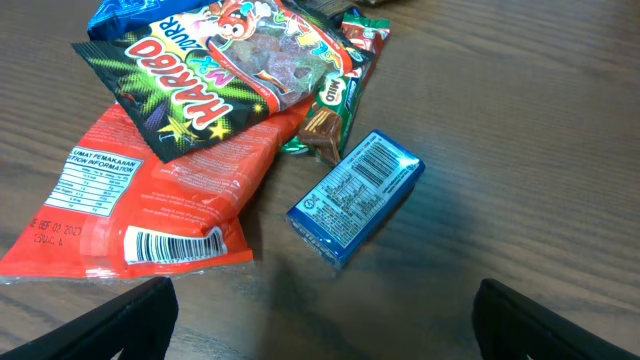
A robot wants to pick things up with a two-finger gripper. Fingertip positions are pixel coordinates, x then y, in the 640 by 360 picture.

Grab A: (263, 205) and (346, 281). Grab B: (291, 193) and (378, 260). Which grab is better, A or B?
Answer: B

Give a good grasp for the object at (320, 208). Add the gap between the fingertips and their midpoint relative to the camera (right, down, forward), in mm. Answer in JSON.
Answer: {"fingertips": [[304, 171], [409, 241]], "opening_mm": 74, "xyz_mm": [19, 15, 191]}

